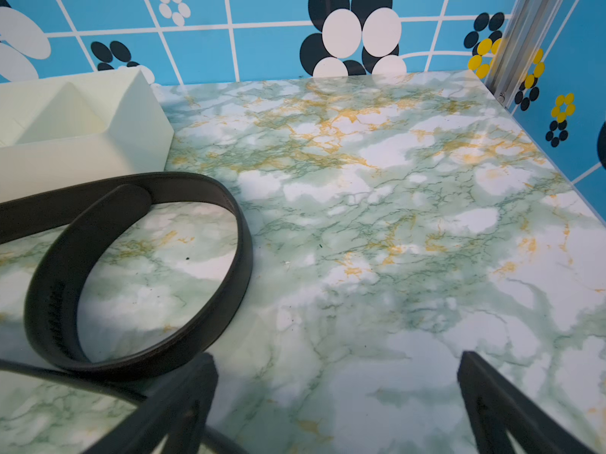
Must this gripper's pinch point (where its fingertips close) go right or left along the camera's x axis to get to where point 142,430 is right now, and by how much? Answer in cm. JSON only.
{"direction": "left", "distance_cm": 5.4}

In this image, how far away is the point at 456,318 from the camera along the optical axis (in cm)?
16.6

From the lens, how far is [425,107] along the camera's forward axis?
327 mm

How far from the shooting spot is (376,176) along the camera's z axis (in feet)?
0.83

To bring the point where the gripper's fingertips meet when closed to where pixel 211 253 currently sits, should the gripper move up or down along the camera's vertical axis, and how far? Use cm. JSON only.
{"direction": "up", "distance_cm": 2.9}

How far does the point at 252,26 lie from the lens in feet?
1.20

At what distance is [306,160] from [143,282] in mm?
181

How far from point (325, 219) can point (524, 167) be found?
0.716 feet

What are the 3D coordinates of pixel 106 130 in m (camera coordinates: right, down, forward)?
(-0.152, -0.071, 0.215)

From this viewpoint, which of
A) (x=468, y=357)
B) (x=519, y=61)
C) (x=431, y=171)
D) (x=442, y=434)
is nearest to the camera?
(x=468, y=357)

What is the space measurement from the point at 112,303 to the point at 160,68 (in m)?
0.36

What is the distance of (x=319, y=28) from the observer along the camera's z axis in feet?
1.19

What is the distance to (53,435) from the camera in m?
0.16

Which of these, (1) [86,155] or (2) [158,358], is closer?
(2) [158,358]

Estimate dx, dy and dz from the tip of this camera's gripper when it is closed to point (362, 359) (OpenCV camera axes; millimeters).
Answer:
(27, 29, 63)

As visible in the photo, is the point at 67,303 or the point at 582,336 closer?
the point at 582,336

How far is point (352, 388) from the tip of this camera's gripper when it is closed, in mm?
71

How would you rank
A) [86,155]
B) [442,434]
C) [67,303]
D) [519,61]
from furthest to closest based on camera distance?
[519,61] → [86,155] → [67,303] → [442,434]

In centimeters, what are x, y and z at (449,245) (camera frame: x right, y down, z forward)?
(12.2, 1.4, 19.9)

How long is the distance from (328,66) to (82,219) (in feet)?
1.19

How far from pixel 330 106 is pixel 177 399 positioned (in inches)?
13.35

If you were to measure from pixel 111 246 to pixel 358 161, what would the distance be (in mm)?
238

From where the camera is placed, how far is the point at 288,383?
0.16 meters

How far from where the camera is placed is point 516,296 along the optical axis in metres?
0.17

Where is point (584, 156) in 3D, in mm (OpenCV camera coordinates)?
(339, -79, 268)

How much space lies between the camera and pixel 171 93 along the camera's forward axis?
15.77 inches

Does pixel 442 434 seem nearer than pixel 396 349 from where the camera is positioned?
Yes
